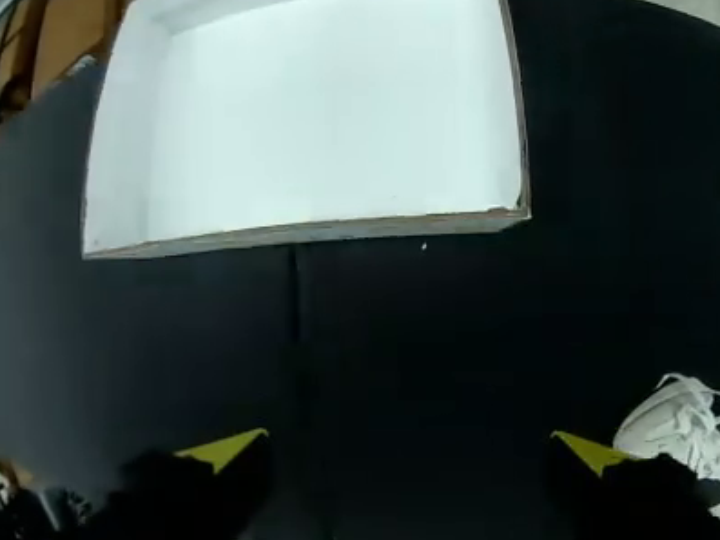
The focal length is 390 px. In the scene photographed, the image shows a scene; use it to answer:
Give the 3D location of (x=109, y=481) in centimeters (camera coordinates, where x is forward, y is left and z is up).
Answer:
(41.9, 39.2, -30.0)

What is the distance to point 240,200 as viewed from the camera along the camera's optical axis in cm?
36.4

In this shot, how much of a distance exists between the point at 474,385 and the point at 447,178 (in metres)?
0.193

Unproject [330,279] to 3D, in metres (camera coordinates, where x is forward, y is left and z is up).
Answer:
(0.354, 0.027, -0.009)

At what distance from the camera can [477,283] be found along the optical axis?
1.093ft

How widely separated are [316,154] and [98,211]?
8.71 inches

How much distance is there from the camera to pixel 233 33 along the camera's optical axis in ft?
1.202

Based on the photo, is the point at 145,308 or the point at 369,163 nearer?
the point at 369,163

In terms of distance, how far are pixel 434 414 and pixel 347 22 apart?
41.1 cm

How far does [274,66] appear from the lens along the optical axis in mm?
358

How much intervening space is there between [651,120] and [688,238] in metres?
0.134

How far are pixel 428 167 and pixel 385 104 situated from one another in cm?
7.7

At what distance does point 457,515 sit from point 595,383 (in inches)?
8.01

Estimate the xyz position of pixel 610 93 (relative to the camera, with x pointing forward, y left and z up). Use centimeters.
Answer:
(30.7, -25.3, 19.5)

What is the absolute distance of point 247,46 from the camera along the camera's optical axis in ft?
1.192

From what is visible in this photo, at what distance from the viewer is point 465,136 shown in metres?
0.330

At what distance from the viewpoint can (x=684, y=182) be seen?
29.3 centimetres

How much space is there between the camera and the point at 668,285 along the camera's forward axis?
29.9 cm

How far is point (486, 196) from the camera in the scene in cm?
32.7

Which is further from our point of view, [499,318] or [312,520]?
[312,520]

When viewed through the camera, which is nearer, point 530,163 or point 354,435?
point 530,163
